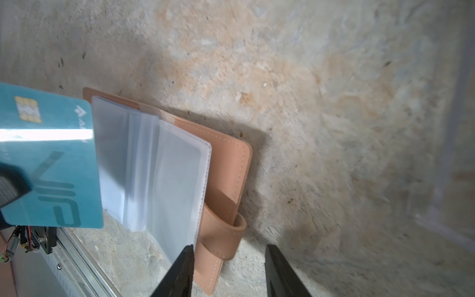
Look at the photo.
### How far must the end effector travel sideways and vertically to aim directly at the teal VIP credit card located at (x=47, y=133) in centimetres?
left 10.3 centimeters, then up 5.8 centimeters

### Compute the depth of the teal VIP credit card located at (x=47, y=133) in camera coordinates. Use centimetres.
9.3 centimeters

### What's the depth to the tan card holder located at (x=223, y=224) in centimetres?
9.5 centimeters

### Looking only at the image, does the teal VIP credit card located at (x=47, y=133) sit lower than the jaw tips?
no

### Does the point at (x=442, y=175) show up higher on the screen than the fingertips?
yes

